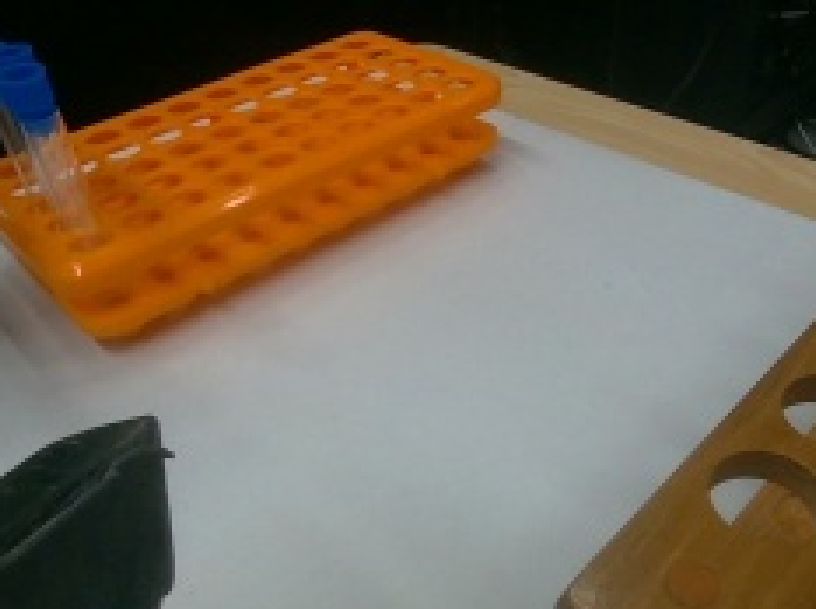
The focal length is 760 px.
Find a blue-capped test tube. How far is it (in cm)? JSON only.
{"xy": [22, 85], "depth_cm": 25.0}
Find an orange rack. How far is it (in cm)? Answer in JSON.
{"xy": [250, 166], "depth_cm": 34.0}
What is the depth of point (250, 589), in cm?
23.9
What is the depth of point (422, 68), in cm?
41.4
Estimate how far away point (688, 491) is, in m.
0.149
